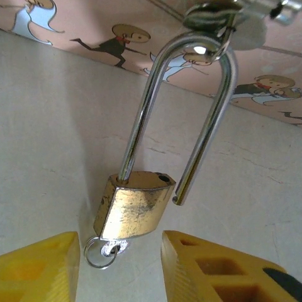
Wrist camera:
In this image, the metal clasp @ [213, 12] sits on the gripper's right.
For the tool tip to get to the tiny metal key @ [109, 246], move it 0.4 cm left, 1.6 cm down and 1.4 cm forward.
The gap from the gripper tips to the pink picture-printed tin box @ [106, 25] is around 7.8 cm.
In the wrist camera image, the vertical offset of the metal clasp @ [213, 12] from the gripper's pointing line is 7.7 cm up.
